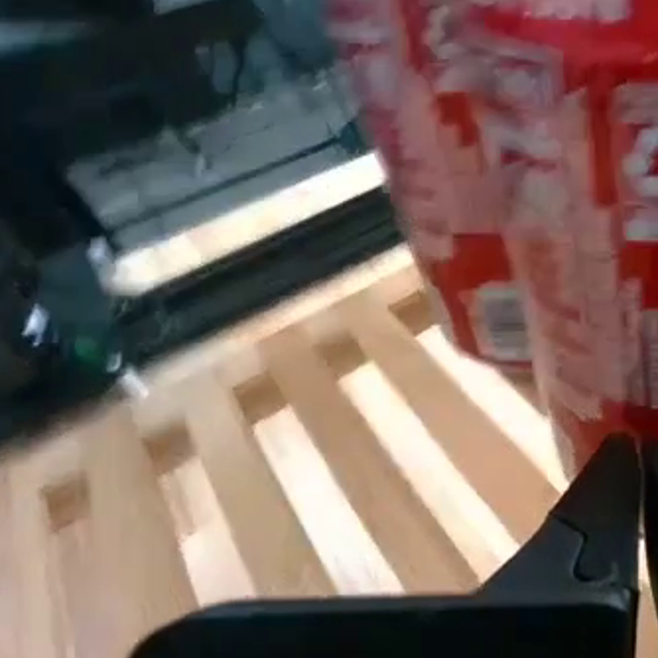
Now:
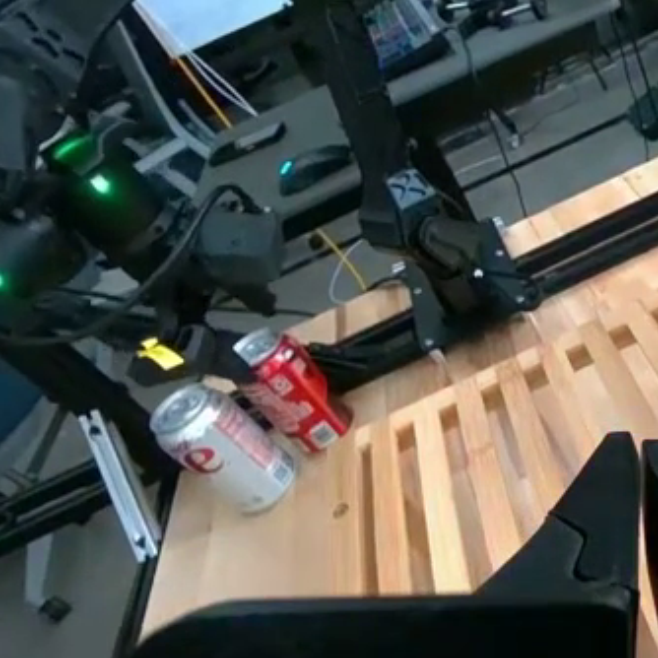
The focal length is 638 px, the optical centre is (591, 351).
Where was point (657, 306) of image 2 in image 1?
[246, 377]
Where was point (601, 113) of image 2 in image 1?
[308, 136]
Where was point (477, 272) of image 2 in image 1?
[32, 327]
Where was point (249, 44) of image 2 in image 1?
out of view
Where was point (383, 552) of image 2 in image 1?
out of view
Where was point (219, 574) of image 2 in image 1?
out of view
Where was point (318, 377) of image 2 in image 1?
out of view
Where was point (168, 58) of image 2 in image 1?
out of view
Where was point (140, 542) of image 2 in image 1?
out of view
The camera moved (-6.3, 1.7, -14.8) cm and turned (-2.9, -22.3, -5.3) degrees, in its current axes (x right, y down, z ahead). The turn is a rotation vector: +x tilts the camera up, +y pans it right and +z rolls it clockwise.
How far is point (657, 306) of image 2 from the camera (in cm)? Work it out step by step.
Same point in image 1: (246, 377)
Lens distortion: small
Without the rotation = (246, 377) rotated by (2.9, 22.3, 5.3) degrees = (523, 326)
Disparity in x = 523 - 657 = -134 px
Pixels from centre = 523 - 591 = -68 px
Depth = (focal length * move right - pixels from centre * move ahead) / disparity = (638 * (-6.3) - (-68) * (-14.8)) / (-134) = (-4019.4 - 1006.4) / (-134) = -5025.8 / (-134) = 37.5 cm
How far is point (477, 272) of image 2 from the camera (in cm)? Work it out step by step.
Same point in image 1: (32, 327)
Lens distortion: too large to triangulate
Depth by eye ≈ 68.6 cm
